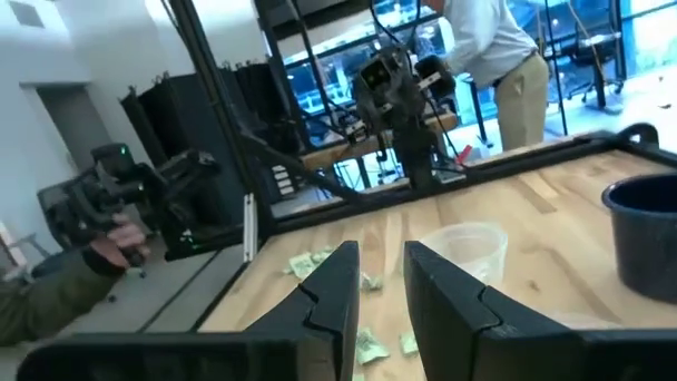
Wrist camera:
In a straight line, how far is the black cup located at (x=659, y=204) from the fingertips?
~376 mm
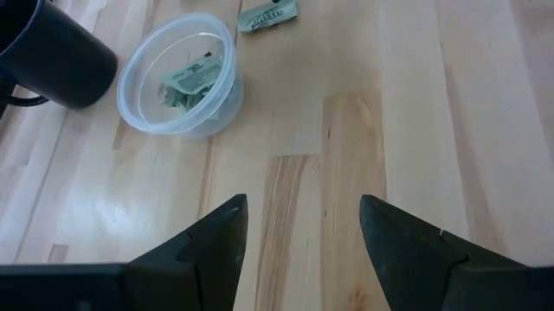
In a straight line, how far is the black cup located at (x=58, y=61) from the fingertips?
~302 mm
